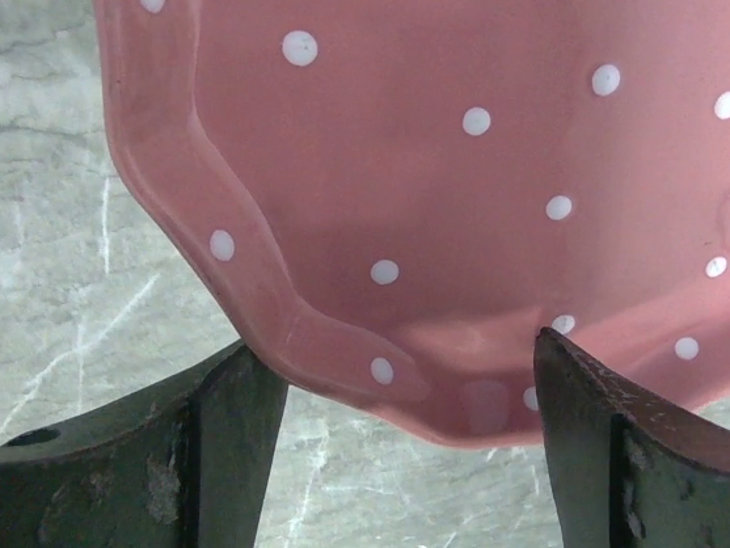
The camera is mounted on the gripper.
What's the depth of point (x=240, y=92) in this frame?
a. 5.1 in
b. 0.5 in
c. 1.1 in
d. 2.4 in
a. 5.1 in

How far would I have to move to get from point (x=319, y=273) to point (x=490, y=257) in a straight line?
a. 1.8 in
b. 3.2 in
a. 1.8 in

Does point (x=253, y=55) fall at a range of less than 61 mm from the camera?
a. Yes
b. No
b. No

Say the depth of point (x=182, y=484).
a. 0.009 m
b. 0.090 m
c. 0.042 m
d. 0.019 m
b. 0.090 m

